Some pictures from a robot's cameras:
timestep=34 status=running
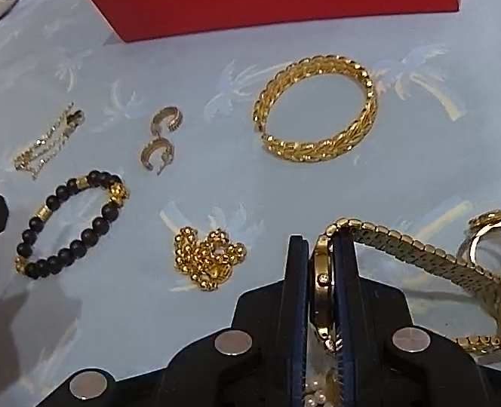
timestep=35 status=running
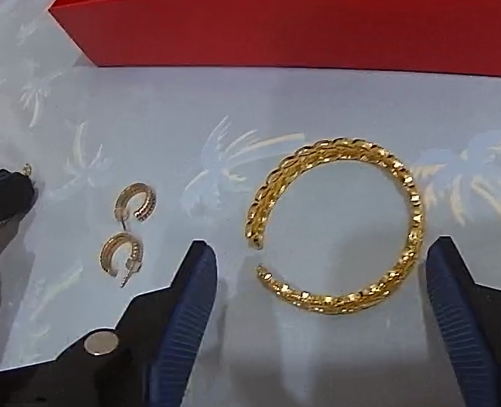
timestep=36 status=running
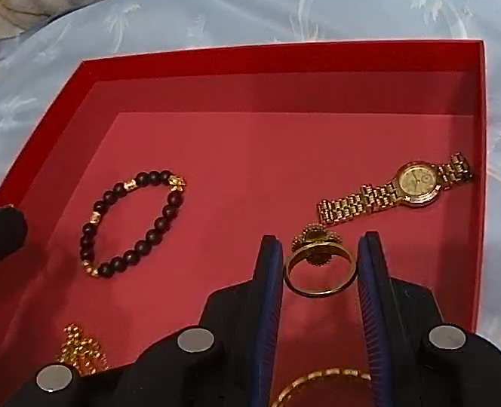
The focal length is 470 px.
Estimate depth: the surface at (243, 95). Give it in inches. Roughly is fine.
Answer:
10 inches
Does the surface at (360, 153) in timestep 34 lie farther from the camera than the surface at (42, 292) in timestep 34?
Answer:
no
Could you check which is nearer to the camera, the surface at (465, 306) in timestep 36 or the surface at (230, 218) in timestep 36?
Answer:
the surface at (465, 306) in timestep 36
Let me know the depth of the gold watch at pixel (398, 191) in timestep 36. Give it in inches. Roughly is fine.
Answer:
8 inches
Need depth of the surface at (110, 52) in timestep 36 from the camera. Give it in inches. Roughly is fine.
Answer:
14 inches
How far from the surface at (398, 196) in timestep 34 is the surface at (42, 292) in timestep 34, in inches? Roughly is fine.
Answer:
7 inches
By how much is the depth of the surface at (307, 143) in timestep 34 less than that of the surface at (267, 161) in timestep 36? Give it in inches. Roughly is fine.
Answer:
2 inches
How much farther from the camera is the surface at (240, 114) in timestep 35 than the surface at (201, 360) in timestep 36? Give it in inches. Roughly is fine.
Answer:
5 inches
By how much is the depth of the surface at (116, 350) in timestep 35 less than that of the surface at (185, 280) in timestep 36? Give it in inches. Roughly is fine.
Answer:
6 inches
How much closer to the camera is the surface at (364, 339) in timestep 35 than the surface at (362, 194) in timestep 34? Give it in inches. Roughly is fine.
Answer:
2 inches
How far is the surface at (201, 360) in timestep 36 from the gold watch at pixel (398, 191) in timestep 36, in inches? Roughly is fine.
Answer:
6 inches
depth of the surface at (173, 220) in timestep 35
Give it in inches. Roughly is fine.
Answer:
7 inches
